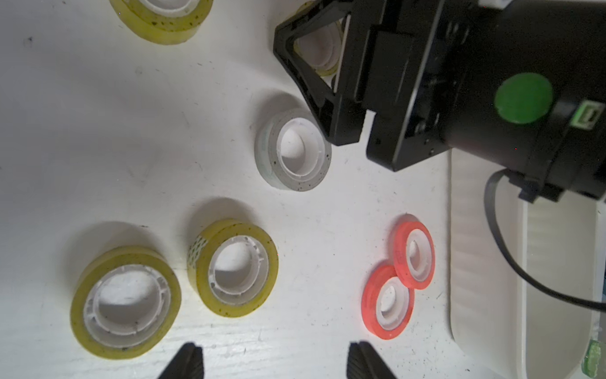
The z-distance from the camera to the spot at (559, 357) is 32 cm.
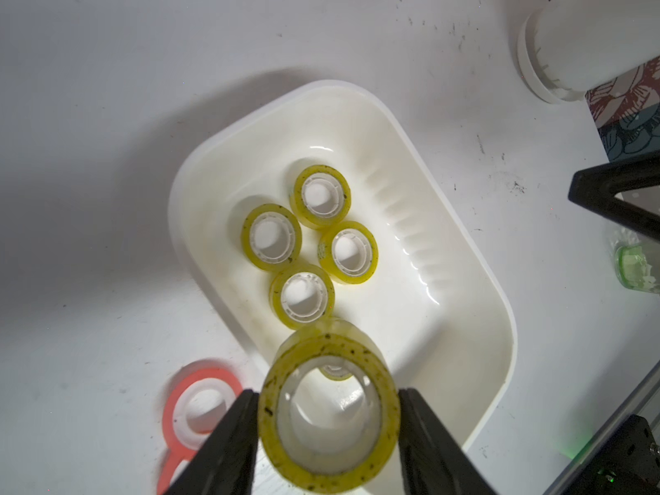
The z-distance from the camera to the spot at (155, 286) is 20 cm.
